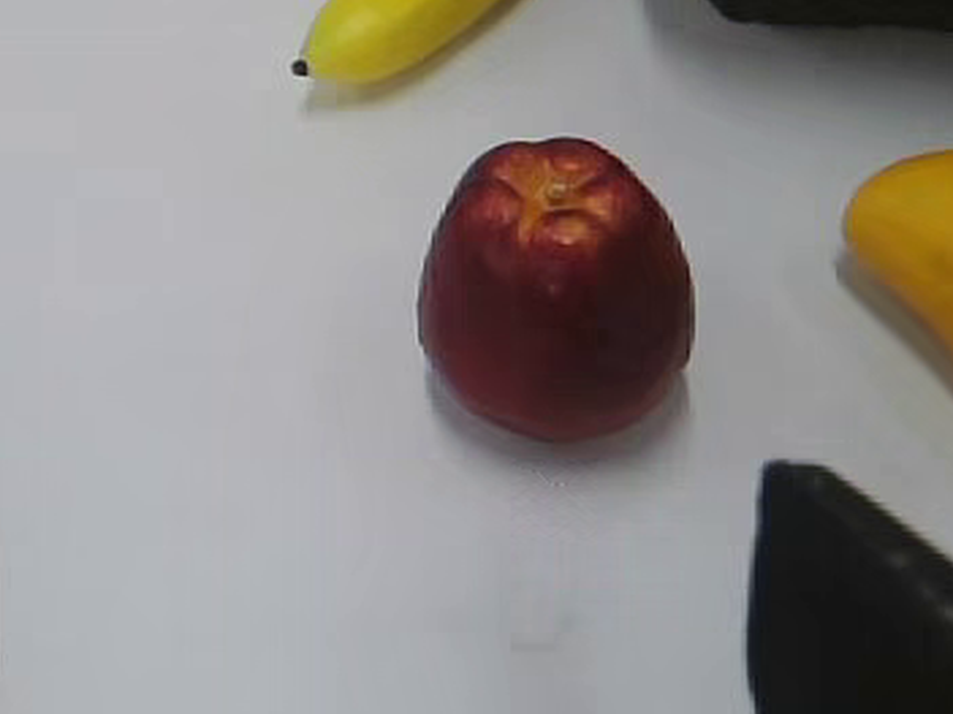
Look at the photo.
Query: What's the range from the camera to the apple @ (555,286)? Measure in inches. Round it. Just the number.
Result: 12
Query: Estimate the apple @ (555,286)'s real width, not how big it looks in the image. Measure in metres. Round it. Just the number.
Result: 0.07
